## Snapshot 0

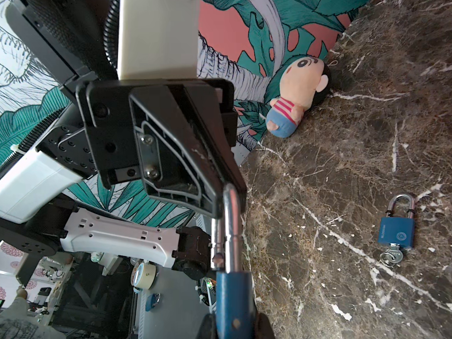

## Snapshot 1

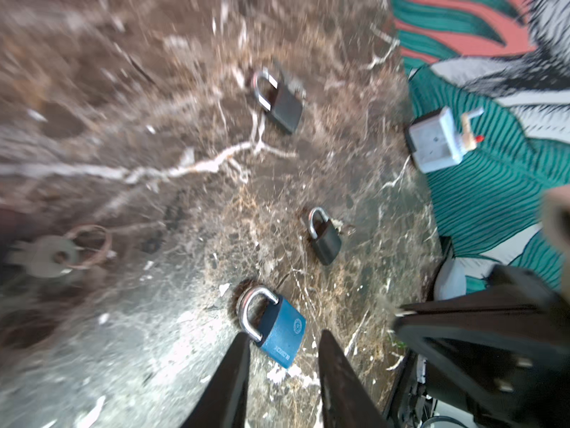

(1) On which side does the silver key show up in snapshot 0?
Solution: Right
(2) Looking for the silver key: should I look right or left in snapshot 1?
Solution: Left
